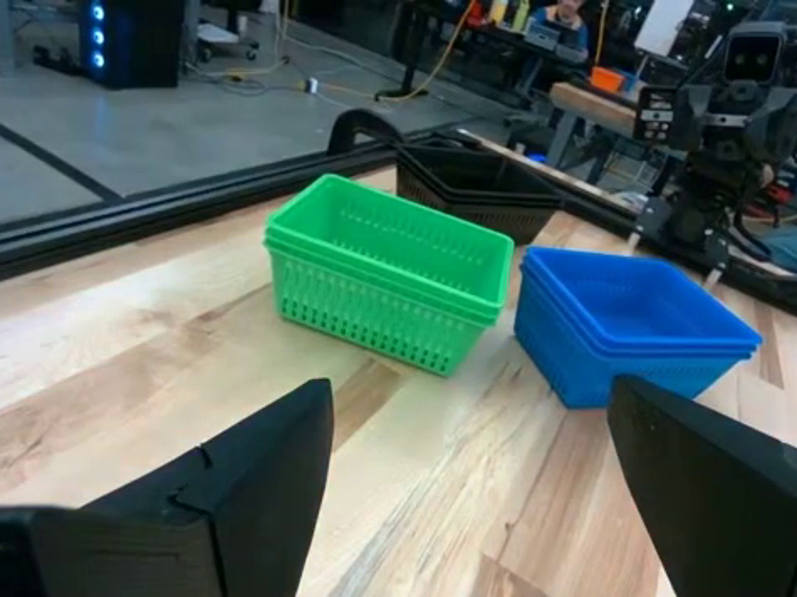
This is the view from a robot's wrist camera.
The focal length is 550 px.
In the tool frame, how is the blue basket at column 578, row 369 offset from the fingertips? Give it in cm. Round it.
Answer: 9 cm to the right, 11 cm down, 23 cm forward
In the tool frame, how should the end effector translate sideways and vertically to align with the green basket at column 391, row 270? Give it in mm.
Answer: 28 mm to the left, 34 mm down
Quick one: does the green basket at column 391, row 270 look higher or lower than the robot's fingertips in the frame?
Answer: higher
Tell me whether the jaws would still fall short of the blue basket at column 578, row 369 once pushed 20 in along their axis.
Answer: no
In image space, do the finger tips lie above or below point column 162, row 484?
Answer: above
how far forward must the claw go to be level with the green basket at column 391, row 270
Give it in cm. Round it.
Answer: roughly 21 cm
